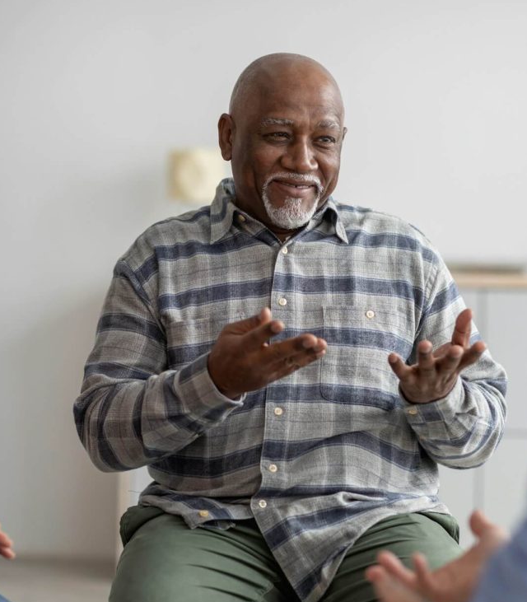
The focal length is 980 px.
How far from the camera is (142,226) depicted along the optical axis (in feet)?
12.4

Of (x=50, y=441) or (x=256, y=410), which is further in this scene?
(x=50, y=441)

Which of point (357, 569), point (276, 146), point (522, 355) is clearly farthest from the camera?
point (522, 355)

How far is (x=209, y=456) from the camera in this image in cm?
179

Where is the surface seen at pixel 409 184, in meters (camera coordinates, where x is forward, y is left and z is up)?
(3.81, -0.57, 0.45)

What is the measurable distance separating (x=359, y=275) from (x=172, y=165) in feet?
6.00

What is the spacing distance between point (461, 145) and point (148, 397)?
2461 millimetres

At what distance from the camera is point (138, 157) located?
3.79 meters

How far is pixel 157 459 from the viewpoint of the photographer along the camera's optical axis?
1740 mm

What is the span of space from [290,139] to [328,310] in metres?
0.35

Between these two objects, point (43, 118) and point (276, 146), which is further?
point (43, 118)

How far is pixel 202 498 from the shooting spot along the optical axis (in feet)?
5.81

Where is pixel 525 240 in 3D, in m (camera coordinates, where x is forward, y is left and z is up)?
(3.85, -1.03, 0.24)

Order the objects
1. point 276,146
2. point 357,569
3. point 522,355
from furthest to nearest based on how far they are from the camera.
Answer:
point 522,355, point 276,146, point 357,569

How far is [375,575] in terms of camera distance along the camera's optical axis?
98 cm

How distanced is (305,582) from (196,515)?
0.73 feet

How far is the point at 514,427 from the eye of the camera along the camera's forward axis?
134 inches

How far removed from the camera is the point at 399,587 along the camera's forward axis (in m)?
0.95

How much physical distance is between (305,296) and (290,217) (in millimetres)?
164

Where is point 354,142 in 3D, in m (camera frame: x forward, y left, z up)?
(3.80, -0.35, 0.61)

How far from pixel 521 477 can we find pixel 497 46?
1644 mm

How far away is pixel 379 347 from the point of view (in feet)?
6.05

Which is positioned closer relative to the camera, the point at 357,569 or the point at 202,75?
the point at 357,569
